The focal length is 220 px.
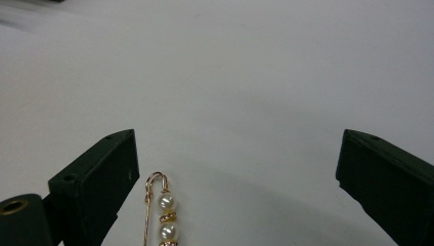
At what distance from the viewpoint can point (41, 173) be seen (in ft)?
0.494

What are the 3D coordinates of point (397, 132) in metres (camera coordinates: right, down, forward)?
(0.129, 0.007, 0.157)

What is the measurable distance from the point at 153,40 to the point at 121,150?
0.192m

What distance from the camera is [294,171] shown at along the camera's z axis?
143 millimetres

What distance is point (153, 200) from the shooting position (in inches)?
5.38

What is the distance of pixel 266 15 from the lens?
0.850 ft

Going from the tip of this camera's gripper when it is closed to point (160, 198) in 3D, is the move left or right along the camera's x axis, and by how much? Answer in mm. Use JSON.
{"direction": "left", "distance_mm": 44}

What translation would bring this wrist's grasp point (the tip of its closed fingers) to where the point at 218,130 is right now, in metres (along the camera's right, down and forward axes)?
(-0.007, -0.001, 0.053)

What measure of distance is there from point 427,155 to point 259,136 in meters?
0.109

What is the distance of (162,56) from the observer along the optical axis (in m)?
0.222

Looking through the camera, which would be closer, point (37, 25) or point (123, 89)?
point (123, 89)

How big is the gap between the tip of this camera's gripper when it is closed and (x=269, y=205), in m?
0.052

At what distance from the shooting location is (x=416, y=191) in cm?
6.2

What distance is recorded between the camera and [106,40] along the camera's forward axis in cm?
24.5

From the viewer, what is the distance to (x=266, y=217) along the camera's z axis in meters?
0.127

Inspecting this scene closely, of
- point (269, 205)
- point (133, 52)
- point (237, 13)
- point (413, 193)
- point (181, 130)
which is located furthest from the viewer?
point (237, 13)

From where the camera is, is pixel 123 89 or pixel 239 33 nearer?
pixel 123 89

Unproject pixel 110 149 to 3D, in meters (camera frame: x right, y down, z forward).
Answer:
(-0.035, 0.009, 0.073)

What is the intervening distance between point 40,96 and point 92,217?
7.41 inches

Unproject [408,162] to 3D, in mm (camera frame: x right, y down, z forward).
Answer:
(58, 12, 67)

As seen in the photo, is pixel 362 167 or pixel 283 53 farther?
pixel 283 53

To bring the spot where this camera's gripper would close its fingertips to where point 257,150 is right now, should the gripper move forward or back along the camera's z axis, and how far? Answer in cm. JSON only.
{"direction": "forward", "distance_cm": 4.1}

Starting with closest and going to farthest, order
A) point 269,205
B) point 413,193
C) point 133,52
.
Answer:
point 413,193
point 269,205
point 133,52

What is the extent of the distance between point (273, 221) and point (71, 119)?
170mm

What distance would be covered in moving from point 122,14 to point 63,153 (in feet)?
0.644

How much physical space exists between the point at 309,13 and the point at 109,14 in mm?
246

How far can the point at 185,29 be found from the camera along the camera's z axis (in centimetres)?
25.0
